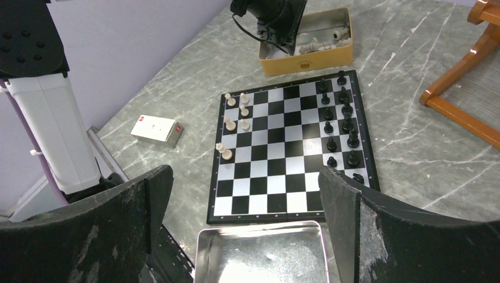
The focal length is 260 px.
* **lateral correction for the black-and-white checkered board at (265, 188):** right
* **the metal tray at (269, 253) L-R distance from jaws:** right by 29 millimeters
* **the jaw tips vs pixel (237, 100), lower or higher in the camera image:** lower
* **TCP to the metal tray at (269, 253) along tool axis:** 40 millimeters
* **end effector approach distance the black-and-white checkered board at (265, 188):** 136 millimeters
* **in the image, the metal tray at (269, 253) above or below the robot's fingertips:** below
